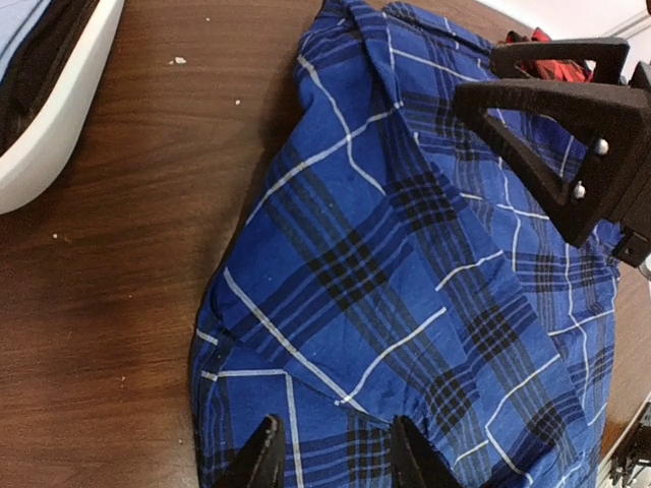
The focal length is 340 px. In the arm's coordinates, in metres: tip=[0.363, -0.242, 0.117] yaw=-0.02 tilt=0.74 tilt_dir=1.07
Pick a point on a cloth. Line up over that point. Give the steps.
Cloth: pixel (397, 280)
Where the gripper would land: (266, 380)
Error right in the image ≈ 0.072 m
Error up in the image ≈ 0.060 m
Image right, in the arm's axes = (cos(yaw), sin(yaw)) = (cos(-0.02), sin(-0.02)) = (1.000, -0.020)
Image up, in the arm's axes = (-sin(yaw), cos(yaw)) = (0.020, 1.000)
Move = error right × image right + error up × image up = 0.072 × (1.000, -0.020) + 0.060 × (0.020, 1.000) = (0.073, 0.059) m
New position = tip + move = (0.363, -0.242) + (0.073, 0.059) = (0.436, -0.183) m
Length of the move = √(0.073² + 0.059²) = 0.094 m
Lined up to begin with (within 0.02 m)? 0.094 ≥ 0.02, so no
